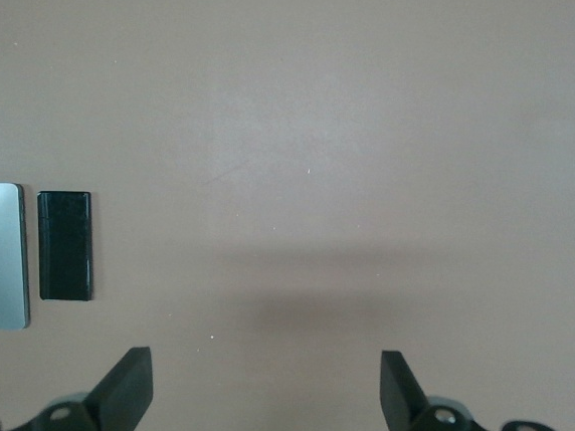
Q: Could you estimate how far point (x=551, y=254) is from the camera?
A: 21.3 inches.
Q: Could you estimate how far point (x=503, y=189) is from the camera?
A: 21.1 inches.
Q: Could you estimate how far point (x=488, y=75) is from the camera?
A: 20.6 inches.
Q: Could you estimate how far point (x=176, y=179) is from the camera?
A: 21.7 inches.
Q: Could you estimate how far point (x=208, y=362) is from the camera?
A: 22.5 inches.
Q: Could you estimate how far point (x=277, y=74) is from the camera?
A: 21.0 inches.
